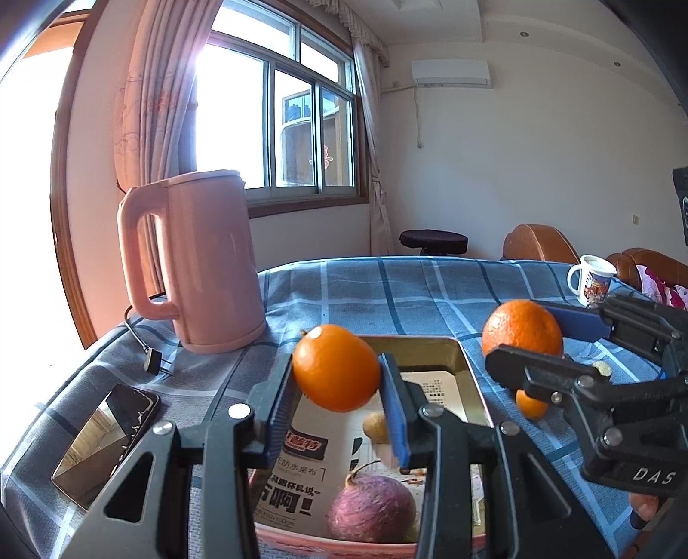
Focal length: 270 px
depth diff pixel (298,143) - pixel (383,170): -0.9 meters
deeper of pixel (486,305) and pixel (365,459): pixel (486,305)
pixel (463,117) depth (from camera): 1.9 meters
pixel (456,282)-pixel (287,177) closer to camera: pixel (456,282)
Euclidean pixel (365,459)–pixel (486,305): 0.3 meters
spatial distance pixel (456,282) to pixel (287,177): 1.4 meters
